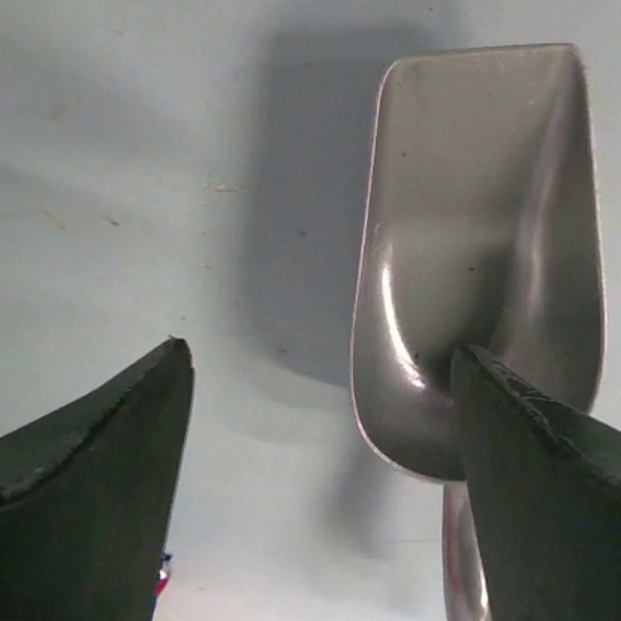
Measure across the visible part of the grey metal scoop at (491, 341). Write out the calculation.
True size ≈ 8.3 cm
Endpoints: (352, 341), (602, 341)
Size in pixels = 602 - 352 = 250 px
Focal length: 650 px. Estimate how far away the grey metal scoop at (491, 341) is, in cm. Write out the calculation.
Depth = focal length · true size / size in pixels = 650 · 8.3 / 250 = 21.6 cm
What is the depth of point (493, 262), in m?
0.22
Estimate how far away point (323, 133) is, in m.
0.20
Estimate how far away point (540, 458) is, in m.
0.09
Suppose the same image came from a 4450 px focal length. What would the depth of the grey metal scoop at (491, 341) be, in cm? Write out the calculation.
Depth = focal length · true size / size in pixels = 4450 · 8.3 / 250 = 147.7 cm
